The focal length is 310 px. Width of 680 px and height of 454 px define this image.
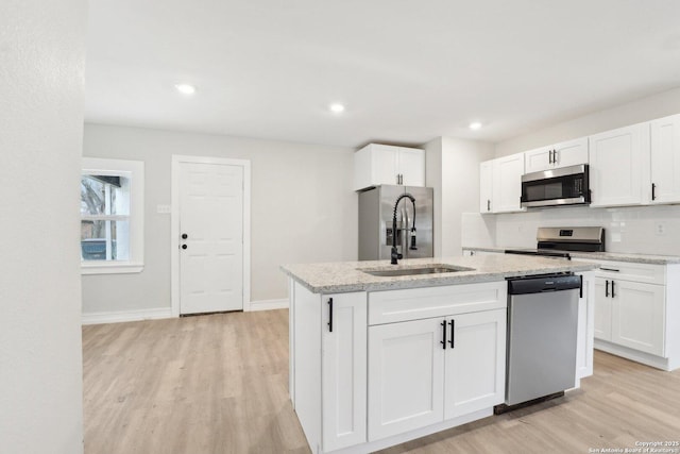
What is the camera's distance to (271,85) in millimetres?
2816

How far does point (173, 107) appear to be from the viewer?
10.9 feet

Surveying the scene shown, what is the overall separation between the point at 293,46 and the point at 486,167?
10.9ft

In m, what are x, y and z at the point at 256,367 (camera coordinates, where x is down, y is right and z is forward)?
(1.18, -0.70, 2.59)

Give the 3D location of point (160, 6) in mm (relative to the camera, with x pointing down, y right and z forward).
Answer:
(-1297, -1056, 1819)

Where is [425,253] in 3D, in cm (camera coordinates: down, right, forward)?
(38, 121, 436)

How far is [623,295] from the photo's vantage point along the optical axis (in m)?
2.73

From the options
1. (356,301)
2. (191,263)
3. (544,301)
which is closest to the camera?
(356,301)

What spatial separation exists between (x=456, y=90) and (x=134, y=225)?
4071 mm

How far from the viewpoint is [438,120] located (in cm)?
372

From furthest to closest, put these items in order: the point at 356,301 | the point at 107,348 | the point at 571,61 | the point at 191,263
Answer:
the point at 191,263, the point at 107,348, the point at 571,61, the point at 356,301

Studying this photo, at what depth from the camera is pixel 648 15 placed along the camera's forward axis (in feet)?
6.22

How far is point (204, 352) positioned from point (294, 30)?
2.81 metres

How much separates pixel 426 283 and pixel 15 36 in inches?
65.7

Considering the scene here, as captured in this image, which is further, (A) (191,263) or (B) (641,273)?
(A) (191,263)

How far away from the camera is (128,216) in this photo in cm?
392

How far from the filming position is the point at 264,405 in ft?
6.63

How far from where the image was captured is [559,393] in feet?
6.85

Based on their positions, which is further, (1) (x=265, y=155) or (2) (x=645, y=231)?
(1) (x=265, y=155)

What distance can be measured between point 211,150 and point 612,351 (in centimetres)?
501

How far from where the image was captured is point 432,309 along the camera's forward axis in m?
1.65

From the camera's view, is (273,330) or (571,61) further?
(273,330)

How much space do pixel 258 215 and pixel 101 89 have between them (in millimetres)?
2189
